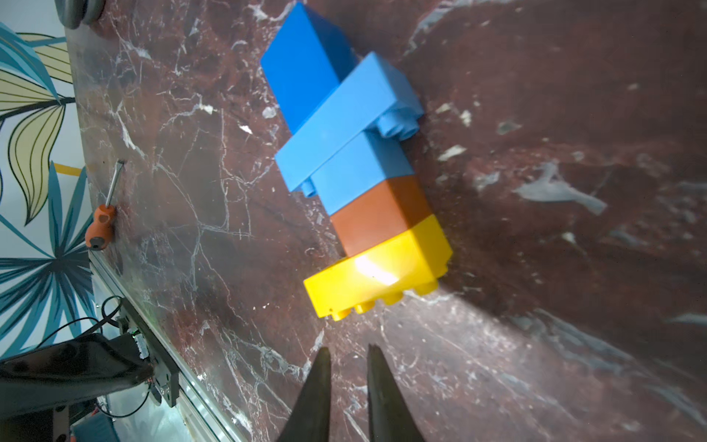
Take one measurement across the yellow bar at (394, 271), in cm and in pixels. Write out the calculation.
True span ≈ 6.9 cm
Opposite edges: (316, 311), (448, 244)
Apparent span = sqrt((448 - 316)^2 + (311 - 244)^2) = 148 px
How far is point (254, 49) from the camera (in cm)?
16.2
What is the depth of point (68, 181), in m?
0.48
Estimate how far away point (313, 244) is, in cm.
16.1
